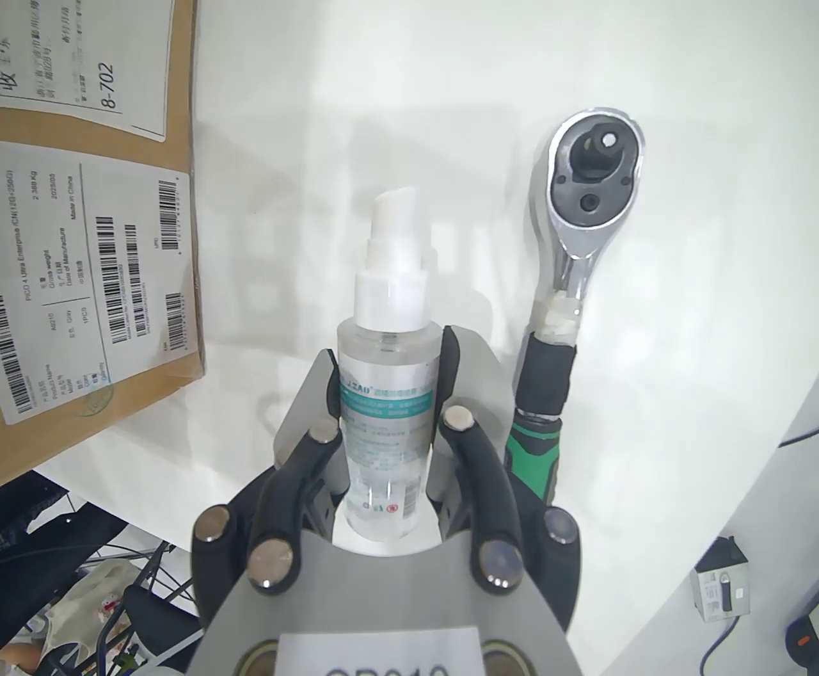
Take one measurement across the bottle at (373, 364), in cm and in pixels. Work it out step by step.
Actual size ≈ 3.2 cm
Edges: (338, 364), (437, 364)
Size in pixels = 437 − 338 = 99 px
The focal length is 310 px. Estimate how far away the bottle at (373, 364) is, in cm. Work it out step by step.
Depth = focal length × actual size ÷ size in pixels = 310 × 3.2 ÷ 99 = 10.0 cm
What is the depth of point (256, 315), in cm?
18.3
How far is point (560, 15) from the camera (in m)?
0.103
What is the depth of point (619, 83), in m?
0.105
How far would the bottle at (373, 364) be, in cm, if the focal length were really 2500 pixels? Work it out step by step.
Depth = focal length × actual size ÷ size in pixels = 2500 × 3.2 ÷ 99 = 80.8 cm
